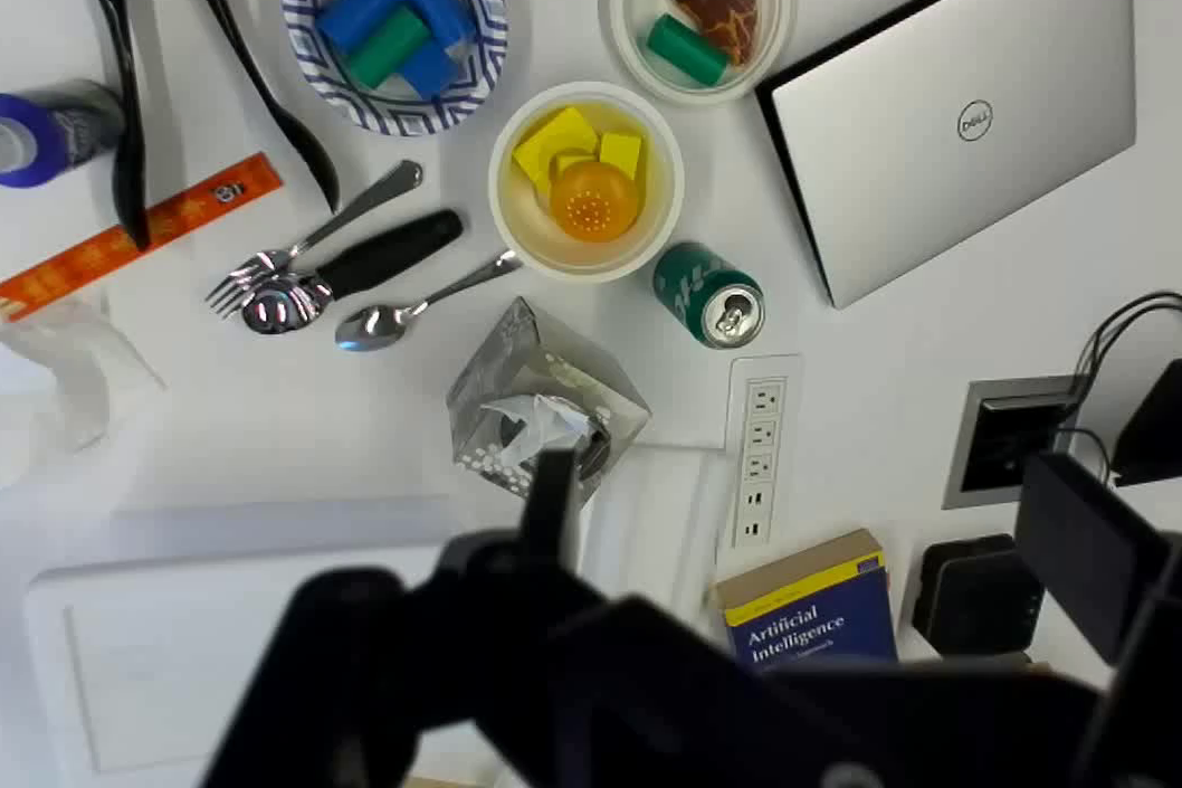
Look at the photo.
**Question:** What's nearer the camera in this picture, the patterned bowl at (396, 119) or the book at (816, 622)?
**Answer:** The patterned bowl

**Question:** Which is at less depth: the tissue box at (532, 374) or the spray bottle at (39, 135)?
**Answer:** The spray bottle

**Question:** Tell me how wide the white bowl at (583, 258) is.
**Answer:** Around 6.0 inches

